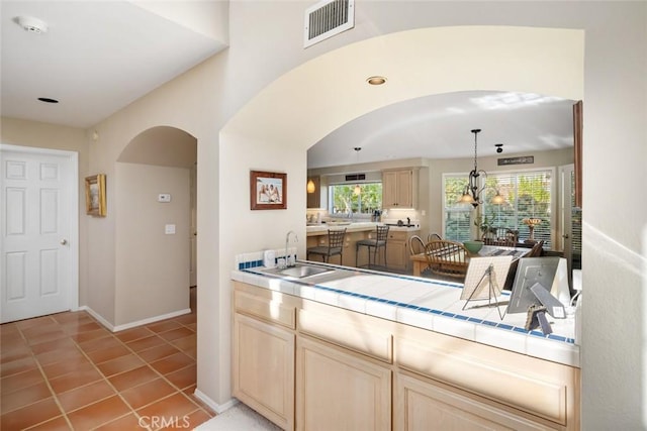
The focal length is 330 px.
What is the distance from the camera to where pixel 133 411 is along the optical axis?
93.2 inches

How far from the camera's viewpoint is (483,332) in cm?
128

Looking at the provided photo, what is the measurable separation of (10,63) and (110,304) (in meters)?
2.60

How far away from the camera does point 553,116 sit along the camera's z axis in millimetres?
4254

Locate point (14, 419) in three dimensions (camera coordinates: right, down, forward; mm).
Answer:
(-2113, 1397, 2283)

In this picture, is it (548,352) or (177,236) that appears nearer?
(548,352)

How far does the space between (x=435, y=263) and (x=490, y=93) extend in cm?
197

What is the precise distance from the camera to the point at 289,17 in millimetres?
1921

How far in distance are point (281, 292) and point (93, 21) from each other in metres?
1.96

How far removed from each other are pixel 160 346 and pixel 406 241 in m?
5.44

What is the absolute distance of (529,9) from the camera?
46.8 inches

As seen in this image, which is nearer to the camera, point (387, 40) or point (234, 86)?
point (387, 40)

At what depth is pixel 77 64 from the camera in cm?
253

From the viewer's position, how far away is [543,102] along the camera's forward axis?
12.1 feet

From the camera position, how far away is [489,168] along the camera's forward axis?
286 inches

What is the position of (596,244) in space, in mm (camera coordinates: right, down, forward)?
(878, 94, 1071)

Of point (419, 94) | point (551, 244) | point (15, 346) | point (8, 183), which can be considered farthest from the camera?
point (551, 244)

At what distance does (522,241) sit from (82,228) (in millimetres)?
7467

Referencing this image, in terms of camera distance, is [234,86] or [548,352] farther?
[234,86]

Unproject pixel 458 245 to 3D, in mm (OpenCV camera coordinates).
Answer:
(1663, 374, 4113)

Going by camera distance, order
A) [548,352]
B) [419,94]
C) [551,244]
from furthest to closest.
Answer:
[551,244] > [419,94] > [548,352]

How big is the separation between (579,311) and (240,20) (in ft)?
7.98

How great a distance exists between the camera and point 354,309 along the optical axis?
5.54ft
